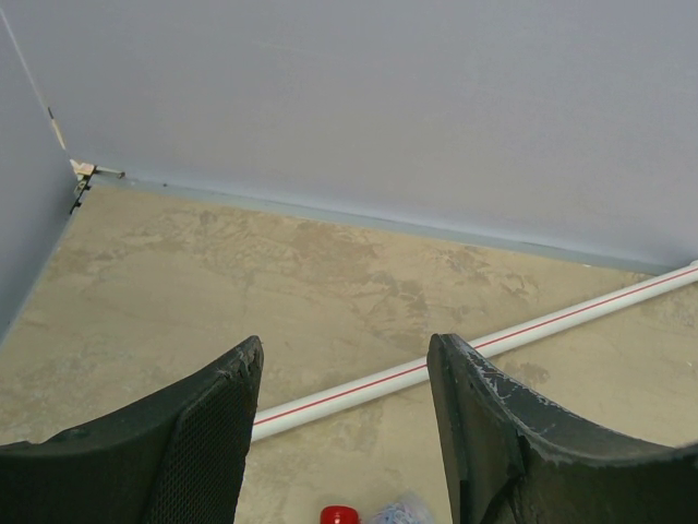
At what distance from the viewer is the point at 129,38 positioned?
48.1 centimetres

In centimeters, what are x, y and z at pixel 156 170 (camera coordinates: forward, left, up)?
(63.4, 25.2, 12.0)

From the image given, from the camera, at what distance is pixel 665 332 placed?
61.6 centimetres

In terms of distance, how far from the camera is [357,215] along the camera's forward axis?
65.3 centimetres

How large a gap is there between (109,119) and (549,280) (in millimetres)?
600

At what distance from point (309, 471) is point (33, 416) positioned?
265 millimetres

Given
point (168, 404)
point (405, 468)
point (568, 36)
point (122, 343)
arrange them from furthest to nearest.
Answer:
point (122, 343)
point (405, 468)
point (568, 36)
point (168, 404)

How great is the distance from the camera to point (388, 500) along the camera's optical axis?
0.455 meters

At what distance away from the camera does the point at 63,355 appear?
0.493 metres

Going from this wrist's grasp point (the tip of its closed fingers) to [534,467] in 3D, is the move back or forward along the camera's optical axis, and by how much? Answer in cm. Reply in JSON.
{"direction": "back", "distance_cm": 8.3}

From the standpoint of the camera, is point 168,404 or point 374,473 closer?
point 168,404

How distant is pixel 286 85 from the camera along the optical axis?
0.504 metres

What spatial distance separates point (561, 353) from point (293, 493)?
36.1cm

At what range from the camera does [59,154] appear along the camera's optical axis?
605mm

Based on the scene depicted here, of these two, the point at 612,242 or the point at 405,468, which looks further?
the point at 612,242

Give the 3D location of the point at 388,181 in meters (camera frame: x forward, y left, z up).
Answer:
(0.605, -0.052, 0.103)

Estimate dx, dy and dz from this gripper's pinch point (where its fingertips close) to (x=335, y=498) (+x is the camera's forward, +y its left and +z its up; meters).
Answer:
(0.302, 0.015, -0.201)

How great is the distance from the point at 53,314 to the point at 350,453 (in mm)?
347

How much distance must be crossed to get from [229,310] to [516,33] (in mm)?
416

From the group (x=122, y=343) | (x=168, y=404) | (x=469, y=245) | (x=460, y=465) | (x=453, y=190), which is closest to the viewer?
(x=168, y=404)

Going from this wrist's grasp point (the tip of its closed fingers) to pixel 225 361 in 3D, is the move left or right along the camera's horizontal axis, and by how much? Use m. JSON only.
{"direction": "left", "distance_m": 0.032}

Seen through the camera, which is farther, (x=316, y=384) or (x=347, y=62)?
(x=316, y=384)

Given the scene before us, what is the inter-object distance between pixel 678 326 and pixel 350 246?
0.476 metres

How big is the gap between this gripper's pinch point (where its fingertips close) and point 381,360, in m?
0.400

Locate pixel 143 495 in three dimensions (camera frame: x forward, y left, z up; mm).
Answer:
(67, 29, -33)

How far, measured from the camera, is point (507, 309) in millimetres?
601

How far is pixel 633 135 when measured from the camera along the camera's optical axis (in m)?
0.510
